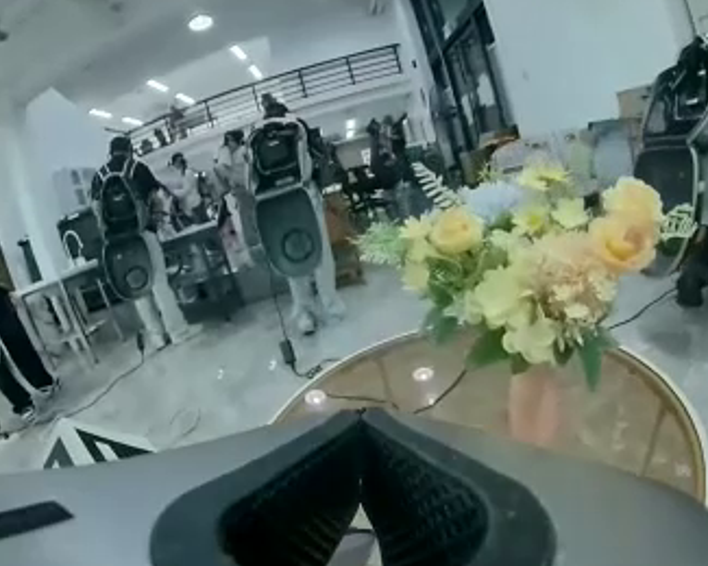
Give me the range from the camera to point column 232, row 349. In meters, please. Roughly 2.003 meters
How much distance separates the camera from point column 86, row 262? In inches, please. Roughly 98.4 inches
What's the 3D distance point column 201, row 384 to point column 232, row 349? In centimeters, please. Roughly 36.1 centimeters
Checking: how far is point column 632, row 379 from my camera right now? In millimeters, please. Roughly 378 millimeters
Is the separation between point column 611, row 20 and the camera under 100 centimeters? Nope
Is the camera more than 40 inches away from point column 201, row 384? Yep
